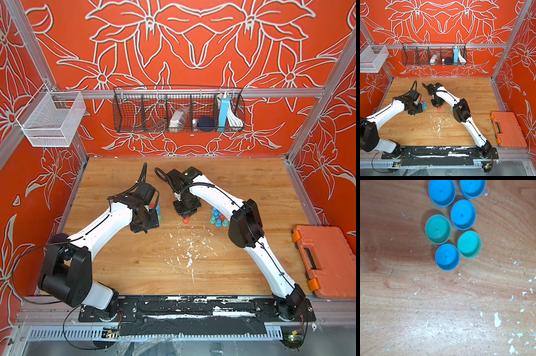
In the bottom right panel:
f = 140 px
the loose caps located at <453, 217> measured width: 0.027 m
